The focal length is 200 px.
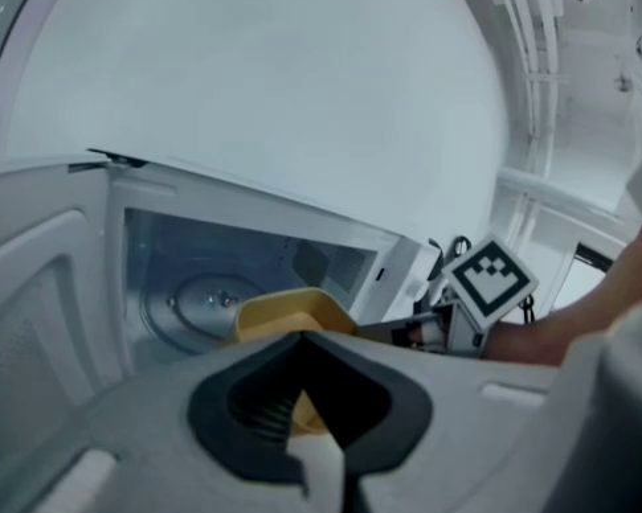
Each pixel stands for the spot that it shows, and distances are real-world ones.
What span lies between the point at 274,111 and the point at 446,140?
988mm

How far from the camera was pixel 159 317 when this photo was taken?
0.222 m

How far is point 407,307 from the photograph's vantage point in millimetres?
356

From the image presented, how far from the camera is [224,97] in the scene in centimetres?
31.8

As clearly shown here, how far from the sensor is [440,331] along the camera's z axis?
0.574 ft

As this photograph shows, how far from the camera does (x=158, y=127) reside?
27.1 centimetres

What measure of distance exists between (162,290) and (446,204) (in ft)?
4.864

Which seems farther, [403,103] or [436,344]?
[403,103]

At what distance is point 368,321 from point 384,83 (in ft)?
2.402

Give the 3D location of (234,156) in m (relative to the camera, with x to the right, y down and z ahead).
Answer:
(-0.194, -0.230, 0.396)

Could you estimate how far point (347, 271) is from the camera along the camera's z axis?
31.8 cm

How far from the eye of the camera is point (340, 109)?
493 mm

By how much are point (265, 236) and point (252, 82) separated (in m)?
0.364

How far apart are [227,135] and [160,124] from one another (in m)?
0.146

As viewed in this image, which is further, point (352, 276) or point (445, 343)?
point (352, 276)

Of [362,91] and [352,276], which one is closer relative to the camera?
[352,276]

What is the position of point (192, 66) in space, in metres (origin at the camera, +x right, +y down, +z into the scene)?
(-0.249, -0.387, 0.247)

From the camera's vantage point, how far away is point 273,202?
154mm

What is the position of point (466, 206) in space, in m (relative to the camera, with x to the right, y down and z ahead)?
(1.236, -0.386, 1.499)

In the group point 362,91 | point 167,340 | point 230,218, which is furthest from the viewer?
point 362,91

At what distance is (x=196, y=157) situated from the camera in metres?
0.346

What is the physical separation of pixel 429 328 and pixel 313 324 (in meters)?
0.140

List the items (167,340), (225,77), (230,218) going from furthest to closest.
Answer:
(225,77), (167,340), (230,218)
